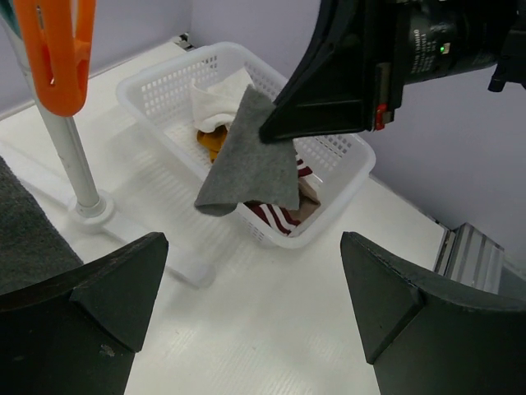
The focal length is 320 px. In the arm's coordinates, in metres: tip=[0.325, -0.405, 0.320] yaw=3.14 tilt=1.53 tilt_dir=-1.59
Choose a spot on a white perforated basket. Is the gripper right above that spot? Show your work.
White perforated basket: at (156, 95)
Spot straight below the gripper: (192, 359)
Gap right in the picture: about -0.110 m
Gap up in the picture: about 0.359 m
Picture right, in the arm's axes = (cos(yaw), sin(yaw)) = (cos(3.14), sin(3.14)) = (-1.000, 0.002)
Picture up, in the arm's axes = (-sin(yaw), cos(yaw)) = (-0.002, -1.000)
Move = gap right * picture right + gap up * picture up = -0.110 * (-1.000, 0.002) + 0.359 * (-0.002, -1.000) = (0.109, -0.359) m
Goal = tip + move = (0.325, -0.405) + (0.109, -0.359) = (0.434, -0.764) m
Distance to move = sqrt(0.109^2 + (-0.359)^2) = 0.375 m
Lined up (within 0.02 m)? 0.375 >= 0.02, so no
